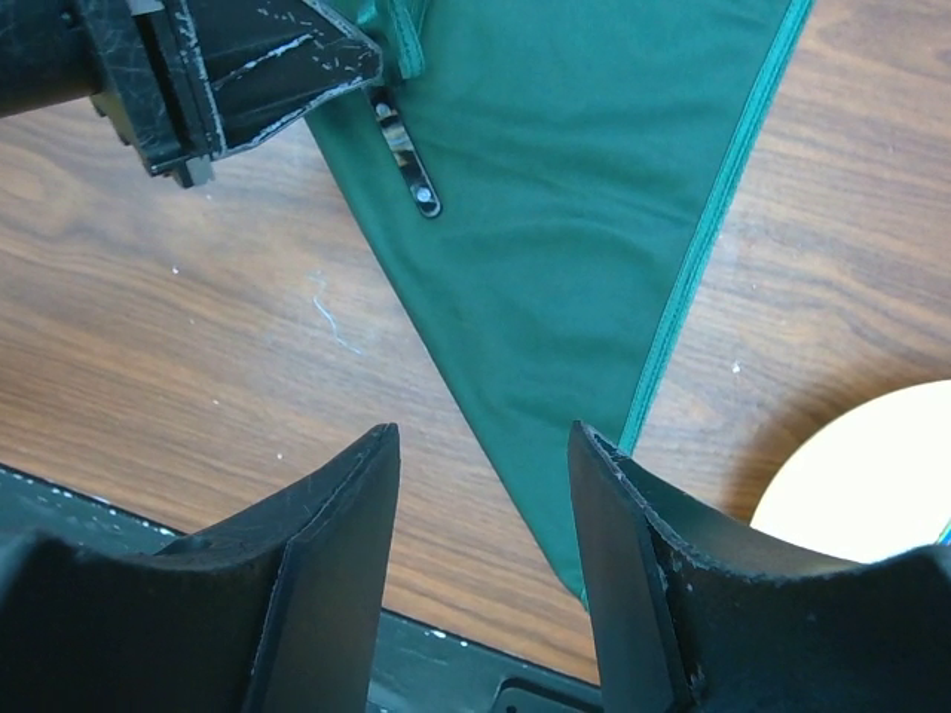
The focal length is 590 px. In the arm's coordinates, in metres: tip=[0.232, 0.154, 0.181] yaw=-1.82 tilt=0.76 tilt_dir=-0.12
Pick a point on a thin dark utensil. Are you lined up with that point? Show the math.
Thin dark utensil: pixel (406, 161)
Spot straight below the gripper: (522, 361)
Offset right in the picture ≈ -0.061 m
Offset up in the picture ≈ 0.105 m
Picture right, in the arm's axes = (cos(yaw), sin(yaw)) = (cos(-1.82), sin(-1.82)) = (-0.247, -0.969)
Picture up, in the arm's axes = (-sin(yaw), cos(yaw)) = (0.969, -0.247)
Move = offset right * picture right + offset up * picture up = -0.061 * (-0.247, -0.969) + 0.105 * (0.969, -0.247) = (0.117, 0.033) m
Goal = tip + move = (0.232, 0.154) + (0.117, 0.033) = (0.349, 0.187) m
Distance to move = sqrt(0.117^2 + 0.033^2) = 0.122 m
Lined up (within 0.02 m)? 0.122 >= 0.02, so no
